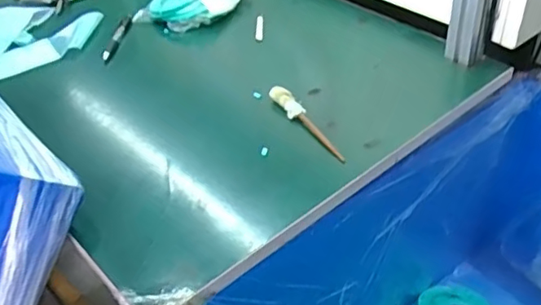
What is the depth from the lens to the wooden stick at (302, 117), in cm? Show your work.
Edge pixels: (272, 87), (343, 163)
Real span parallel to the image plane ≈ 13.4 cm
Span in the image = sqrt((343 - 272)^2 + (163 - 87)^2) = 104 px
Focal length ≈ 560 px
Distance from the camera = focal length * real span / span in the image = 560 * 13.4 / 104 = 72.2 cm
